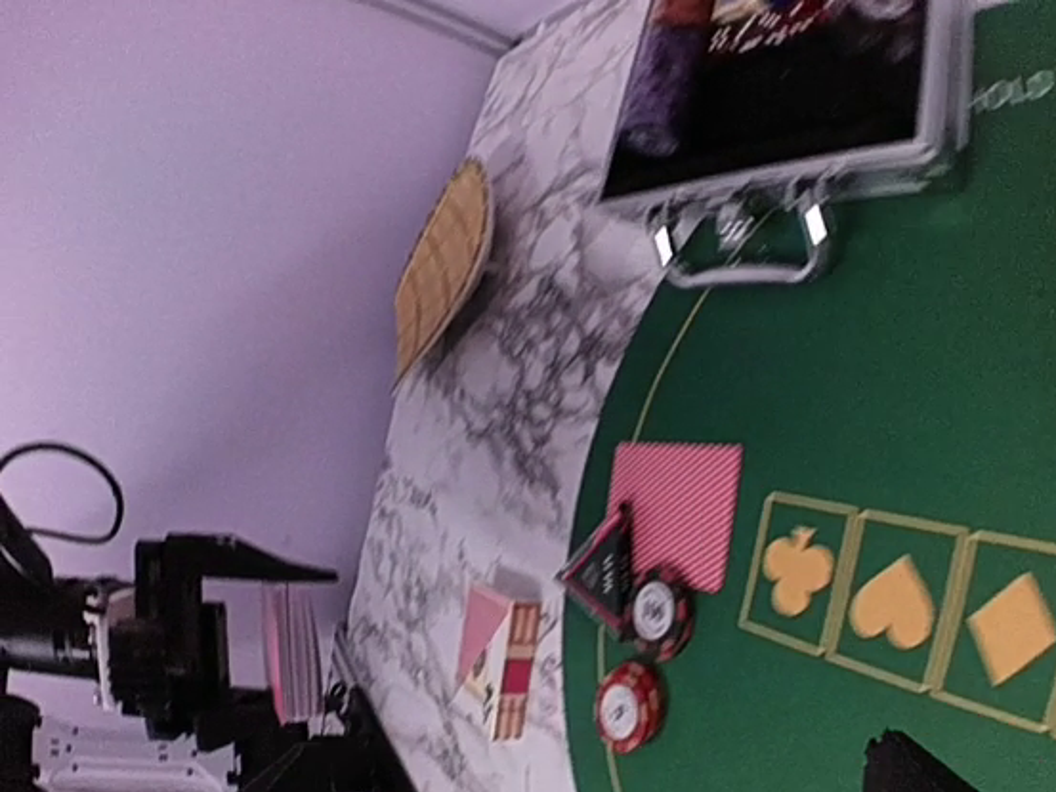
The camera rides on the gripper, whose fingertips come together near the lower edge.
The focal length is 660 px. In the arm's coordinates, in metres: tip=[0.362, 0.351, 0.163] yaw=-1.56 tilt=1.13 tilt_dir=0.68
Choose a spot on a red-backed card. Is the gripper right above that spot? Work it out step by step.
Red-backed card: pixel (680, 487)
Going straight down, the gripper lands at: (969, 700)
Gap right in the image: about -0.127 m
Gap up in the image: about 0.103 m
Image right, in the arm's axes = (cos(yaw), sin(yaw)) = (cos(-1.56), sin(-1.56)) = (0.011, -1.000)
Image up, in the arm's axes = (-sin(yaw), cos(yaw)) = (1.000, 0.011)
Move = gap right * image right + gap up * image up = -0.127 * (0.011, -1.000) + 0.103 * (1.000, 0.011) = (0.102, 0.128) m
Goal = tip + move = (0.362, 0.351) + (0.102, 0.128) = (0.464, 0.479) m
Distance to move = sqrt(0.102^2 + 0.128^2) = 0.164 m
Lined up (within 0.02 m)? 0.164 >= 0.02, so no
